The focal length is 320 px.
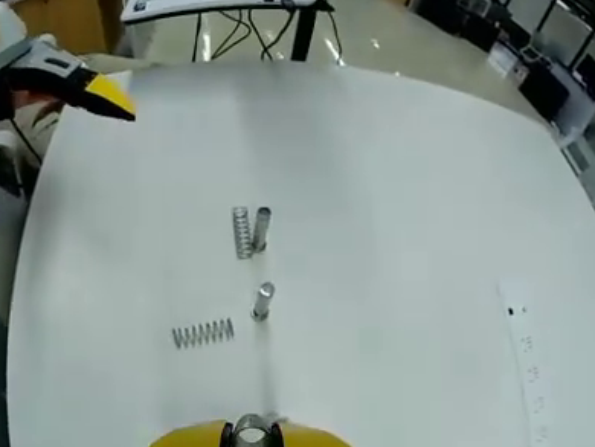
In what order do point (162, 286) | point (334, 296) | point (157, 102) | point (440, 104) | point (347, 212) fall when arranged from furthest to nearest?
1. point (440, 104)
2. point (157, 102)
3. point (347, 212)
4. point (334, 296)
5. point (162, 286)

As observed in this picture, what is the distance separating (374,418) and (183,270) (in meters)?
0.227

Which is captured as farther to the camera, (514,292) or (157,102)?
(157,102)

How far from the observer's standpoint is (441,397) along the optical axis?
0.272 m

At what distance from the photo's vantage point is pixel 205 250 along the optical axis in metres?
0.304

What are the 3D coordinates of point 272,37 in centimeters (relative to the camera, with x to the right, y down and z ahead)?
(-13.0, -143.3, 217.6)

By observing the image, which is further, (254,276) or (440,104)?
(440,104)

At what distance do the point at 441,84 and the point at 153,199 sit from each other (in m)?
2.796

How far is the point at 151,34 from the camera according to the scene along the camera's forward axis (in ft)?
6.553

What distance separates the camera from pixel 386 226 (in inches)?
14.56

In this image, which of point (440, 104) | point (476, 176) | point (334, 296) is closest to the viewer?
point (334, 296)

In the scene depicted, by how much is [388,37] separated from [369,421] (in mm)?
3371

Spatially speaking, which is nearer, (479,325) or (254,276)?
(254,276)

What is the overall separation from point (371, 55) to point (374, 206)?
2.466 meters

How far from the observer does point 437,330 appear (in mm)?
312

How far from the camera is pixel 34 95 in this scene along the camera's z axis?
0.678ft

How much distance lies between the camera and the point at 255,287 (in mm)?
295

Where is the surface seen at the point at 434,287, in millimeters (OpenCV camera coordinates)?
(157, 66, 340)

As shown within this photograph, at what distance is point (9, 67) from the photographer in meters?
0.159

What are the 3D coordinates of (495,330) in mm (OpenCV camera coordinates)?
(249, 115, 330)

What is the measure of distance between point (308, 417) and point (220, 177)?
0.266 m

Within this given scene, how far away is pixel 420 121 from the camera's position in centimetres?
52.3

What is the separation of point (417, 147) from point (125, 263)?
0.432m
